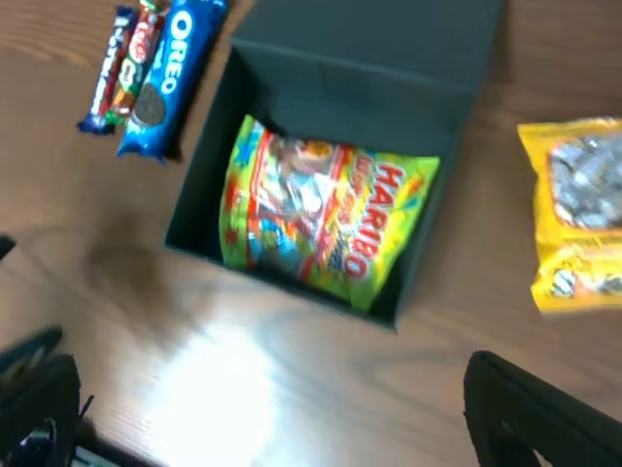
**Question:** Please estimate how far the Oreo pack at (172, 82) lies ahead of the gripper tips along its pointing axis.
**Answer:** Around 36.3 cm forward.

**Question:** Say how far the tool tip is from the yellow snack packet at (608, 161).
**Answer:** Roughly 34.2 cm.

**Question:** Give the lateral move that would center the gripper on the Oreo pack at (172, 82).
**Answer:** That's 9.4 cm to the left.

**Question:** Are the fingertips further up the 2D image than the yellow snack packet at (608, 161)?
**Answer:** No.

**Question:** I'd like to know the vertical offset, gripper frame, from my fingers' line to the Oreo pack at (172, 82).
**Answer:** Jog 3.3 cm up.

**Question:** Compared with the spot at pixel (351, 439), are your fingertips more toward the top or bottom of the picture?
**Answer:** The fingertips are closer to the top edge than the spot at pixel (351, 439).

